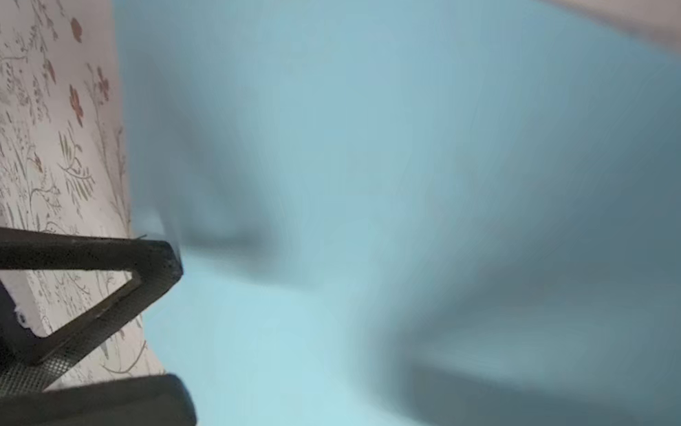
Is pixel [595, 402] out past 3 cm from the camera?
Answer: Yes
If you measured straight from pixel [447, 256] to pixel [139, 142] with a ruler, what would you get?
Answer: Straight line: 14 cm.
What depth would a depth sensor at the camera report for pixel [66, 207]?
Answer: It's about 31 cm away.
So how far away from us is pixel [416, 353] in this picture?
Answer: It's roughly 9 cm from the lens.
